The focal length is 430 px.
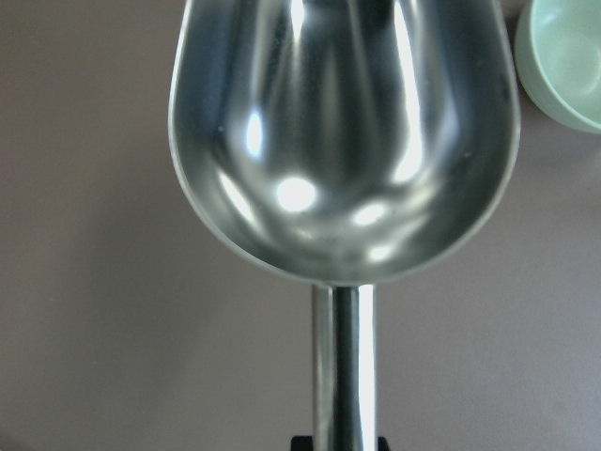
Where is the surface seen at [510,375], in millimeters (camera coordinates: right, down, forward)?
(163, 118, 338)

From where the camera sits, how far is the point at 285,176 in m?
0.117

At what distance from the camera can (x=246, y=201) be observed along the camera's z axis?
0.380ft

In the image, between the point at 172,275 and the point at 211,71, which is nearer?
the point at 211,71

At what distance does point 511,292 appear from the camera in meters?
0.339

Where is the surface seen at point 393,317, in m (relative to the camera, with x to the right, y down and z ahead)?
(0.070, 0.071, 0.332)

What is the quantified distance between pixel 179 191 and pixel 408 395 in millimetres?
232

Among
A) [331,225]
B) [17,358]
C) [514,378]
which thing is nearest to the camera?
[331,225]

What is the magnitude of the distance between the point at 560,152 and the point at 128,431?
15.38 inches

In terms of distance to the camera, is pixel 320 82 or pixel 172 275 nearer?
pixel 320 82

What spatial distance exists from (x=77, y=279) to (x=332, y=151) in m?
0.267

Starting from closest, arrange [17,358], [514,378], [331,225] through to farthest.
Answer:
[331,225]
[17,358]
[514,378]

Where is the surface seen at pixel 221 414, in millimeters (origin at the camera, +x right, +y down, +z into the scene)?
(-59, 141, 321)

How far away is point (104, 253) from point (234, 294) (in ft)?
0.323

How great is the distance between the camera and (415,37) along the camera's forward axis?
0.122 metres

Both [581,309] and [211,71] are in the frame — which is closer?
[211,71]

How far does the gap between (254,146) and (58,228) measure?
0.254 m

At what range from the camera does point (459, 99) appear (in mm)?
120

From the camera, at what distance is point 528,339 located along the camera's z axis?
339 mm

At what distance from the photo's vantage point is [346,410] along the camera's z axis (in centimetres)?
11.6

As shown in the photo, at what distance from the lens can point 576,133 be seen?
342 mm

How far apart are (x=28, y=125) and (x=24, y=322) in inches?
5.59

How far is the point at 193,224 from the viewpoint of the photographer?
0.321 m
